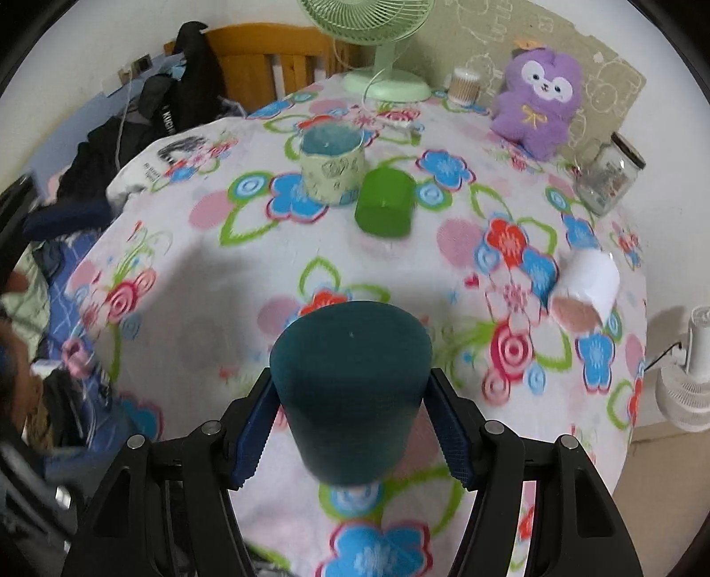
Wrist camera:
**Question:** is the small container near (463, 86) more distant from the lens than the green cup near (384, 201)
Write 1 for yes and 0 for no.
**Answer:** 1

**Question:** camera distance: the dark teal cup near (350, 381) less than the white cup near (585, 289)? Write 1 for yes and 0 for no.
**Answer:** 1

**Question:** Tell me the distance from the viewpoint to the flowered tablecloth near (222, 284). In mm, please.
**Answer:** 229mm

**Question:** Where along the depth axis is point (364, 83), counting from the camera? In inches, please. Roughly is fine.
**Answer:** 15in

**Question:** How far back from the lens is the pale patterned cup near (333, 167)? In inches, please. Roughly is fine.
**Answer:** 9in

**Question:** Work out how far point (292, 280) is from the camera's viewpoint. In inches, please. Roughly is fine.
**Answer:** 9in

